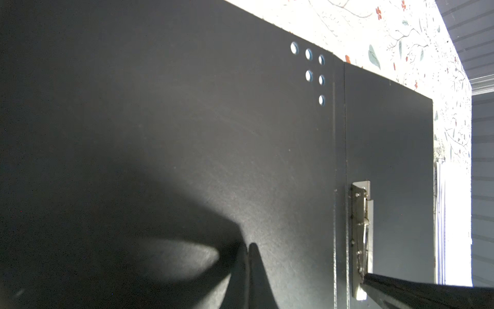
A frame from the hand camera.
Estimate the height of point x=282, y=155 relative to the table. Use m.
Its height is 0.000 m.

